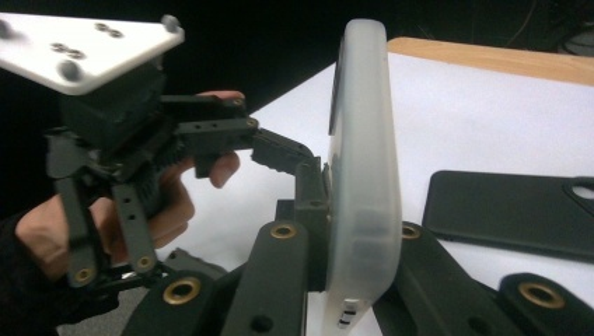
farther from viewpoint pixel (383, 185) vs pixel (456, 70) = pixel (456, 70)
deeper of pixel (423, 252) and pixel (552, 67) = pixel (552, 67)
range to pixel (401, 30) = 1465mm
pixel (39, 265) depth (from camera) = 190mm
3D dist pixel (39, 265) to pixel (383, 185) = 227mm
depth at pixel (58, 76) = 116mm
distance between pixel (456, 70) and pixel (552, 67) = 116mm
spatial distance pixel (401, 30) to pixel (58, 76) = 1605mm
